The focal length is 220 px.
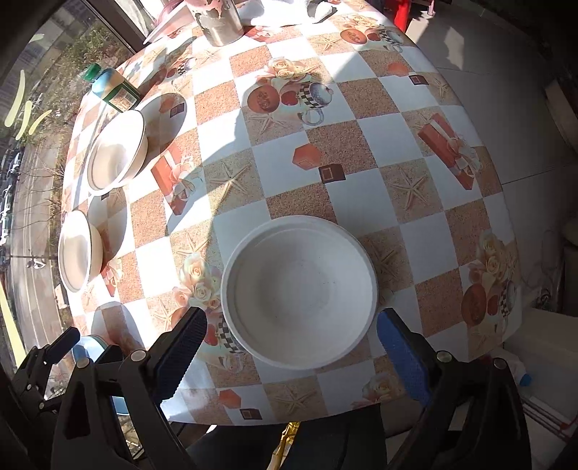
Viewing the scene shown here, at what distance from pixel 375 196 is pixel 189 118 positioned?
10.51 inches

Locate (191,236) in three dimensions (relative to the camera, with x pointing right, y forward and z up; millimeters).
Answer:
(-119, 245, 11)

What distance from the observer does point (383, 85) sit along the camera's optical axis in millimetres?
225

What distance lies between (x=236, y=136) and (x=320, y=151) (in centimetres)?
10.5

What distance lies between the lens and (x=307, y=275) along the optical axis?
0.716 feet

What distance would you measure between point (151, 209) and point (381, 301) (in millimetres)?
306

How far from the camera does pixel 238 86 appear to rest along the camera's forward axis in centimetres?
24.5

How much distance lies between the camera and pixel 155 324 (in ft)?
0.816

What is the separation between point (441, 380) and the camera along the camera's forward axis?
0.167 feet

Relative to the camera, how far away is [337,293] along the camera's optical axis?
20.9 centimetres

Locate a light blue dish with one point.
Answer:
[88,349]

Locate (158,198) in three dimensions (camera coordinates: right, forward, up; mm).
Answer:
(-178, 253, 64)

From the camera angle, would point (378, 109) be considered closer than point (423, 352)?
No

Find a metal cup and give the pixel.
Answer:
[220, 21]

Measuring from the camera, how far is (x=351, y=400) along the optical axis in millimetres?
217

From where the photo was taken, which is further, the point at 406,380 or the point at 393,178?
the point at 393,178

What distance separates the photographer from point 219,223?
0.241 metres

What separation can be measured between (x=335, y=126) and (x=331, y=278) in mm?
174

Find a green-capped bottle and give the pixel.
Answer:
(115, 88)
